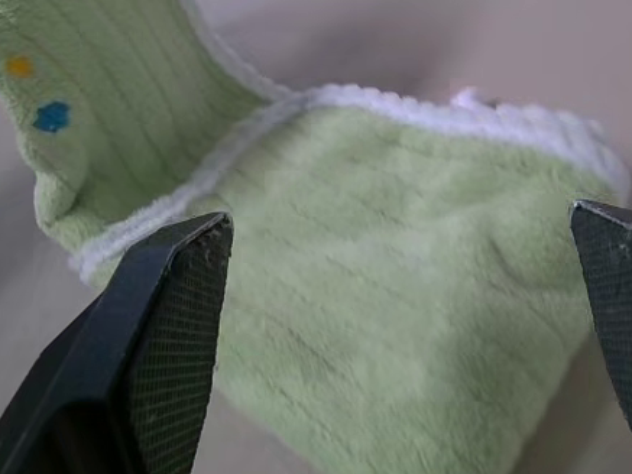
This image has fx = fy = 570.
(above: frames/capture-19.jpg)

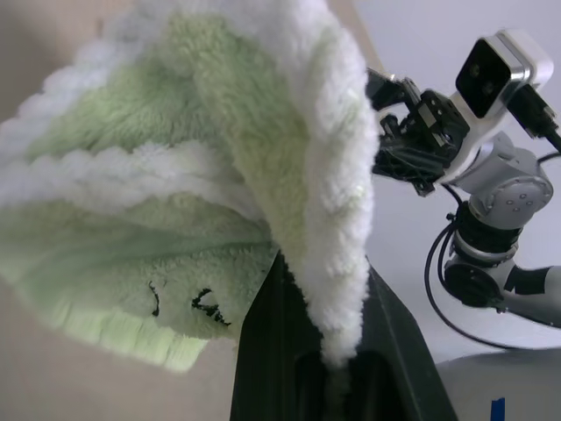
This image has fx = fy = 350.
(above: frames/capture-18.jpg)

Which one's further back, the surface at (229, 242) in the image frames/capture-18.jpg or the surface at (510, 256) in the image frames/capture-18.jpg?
the surface at (510, 256) in the image frames/capture-18.jpg
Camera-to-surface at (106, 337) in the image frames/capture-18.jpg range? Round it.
13cm
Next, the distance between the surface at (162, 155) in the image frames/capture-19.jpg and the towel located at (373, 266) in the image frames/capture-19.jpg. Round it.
12cm
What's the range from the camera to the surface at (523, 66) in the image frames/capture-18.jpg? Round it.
21cm
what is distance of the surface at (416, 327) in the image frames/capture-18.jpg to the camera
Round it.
6cm
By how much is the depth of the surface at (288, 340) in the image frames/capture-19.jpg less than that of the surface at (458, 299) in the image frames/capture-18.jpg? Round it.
25cm
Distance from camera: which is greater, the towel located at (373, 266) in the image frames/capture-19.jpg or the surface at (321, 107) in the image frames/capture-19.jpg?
the surface at (321, 107) in the image frames/capture-19.jpg
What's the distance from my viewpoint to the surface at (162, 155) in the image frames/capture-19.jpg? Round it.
24cm
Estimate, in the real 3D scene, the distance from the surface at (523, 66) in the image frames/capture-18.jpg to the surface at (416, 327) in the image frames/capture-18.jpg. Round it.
22cm
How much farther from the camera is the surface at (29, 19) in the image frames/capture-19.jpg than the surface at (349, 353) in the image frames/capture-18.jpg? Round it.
13cm
